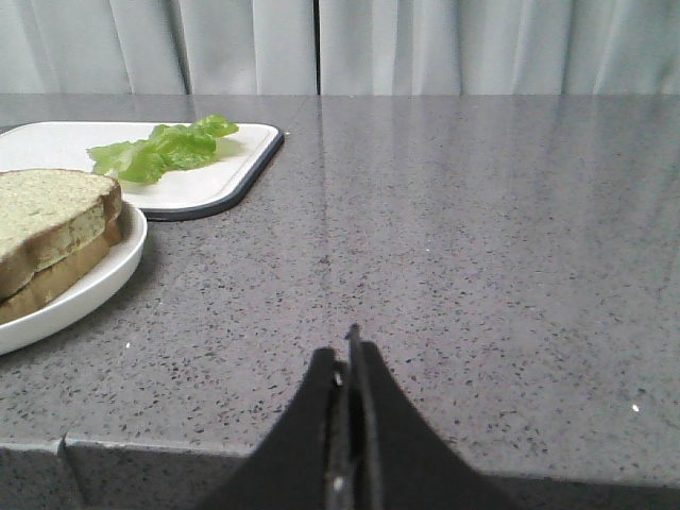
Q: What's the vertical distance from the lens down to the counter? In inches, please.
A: 6.3 in
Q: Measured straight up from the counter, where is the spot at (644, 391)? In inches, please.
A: 0.0 in
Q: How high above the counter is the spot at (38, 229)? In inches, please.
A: 1.6 in
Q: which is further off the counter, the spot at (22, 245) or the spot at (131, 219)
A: The spot at (22, 245)
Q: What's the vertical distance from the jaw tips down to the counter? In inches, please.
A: 3.1 in
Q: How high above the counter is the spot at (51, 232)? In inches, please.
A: 1.5 in
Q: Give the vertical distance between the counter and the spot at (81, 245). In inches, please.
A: 0.9 in
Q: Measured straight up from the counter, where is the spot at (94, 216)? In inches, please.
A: 1.4 in
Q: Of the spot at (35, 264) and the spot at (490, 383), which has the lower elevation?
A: The spot at (490, 383)
